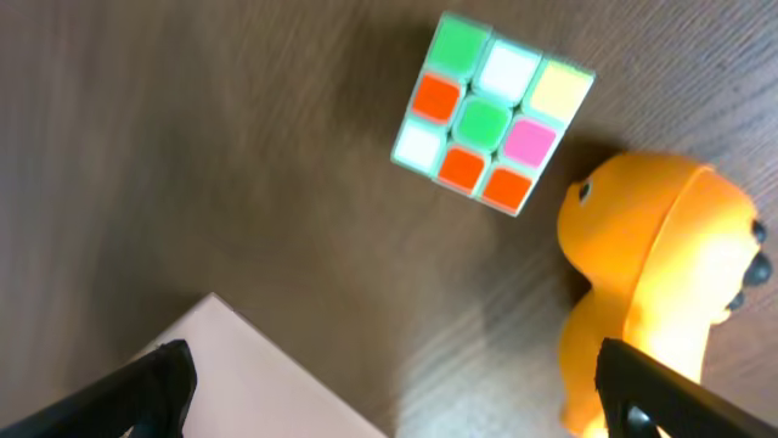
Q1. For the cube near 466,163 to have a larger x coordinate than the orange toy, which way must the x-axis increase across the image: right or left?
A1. left

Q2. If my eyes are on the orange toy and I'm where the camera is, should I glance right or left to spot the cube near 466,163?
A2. left

